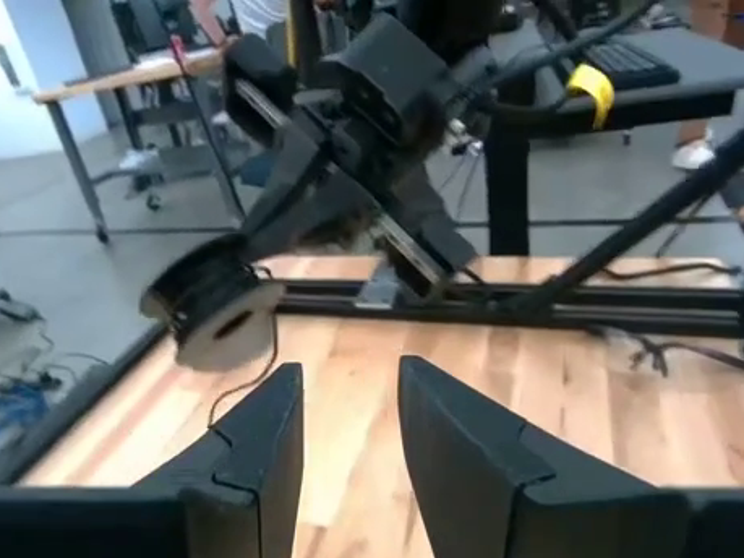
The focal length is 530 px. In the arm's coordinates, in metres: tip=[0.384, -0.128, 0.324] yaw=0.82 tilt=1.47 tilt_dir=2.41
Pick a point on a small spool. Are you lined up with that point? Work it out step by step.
Small spool: at (208, 297)
Going straight down, the gripper lands: below the image
Gap right in the image ≈ -0.065 m
Gap up in the image ≈ 0.152 m
Image right, in the arm's axes = (cos(yaw), sin(yaw)) = (cos(0.82), sin(0.82)) = (0.682, 0.731)
Image up, in the arm's axes = (-sin(yaw), cos(yaw)) = (-0.731, 0.682)
Move = gap right * image right + gap up * image up = -0.065 * (0.682, 0.731) + 0.152 * (-0.731, 0.682) = (-0.155, 0.056) m
New position = tip + move = (0.384, -0.128) + (-0.155, 0.056) = (0.229, -0.072) m
Length of the move = sqrt((-0.155)^2 + 0.056^2) = 0.165 m
Lined up (within 0.02 m)? 0.165 >= 0.02, so no
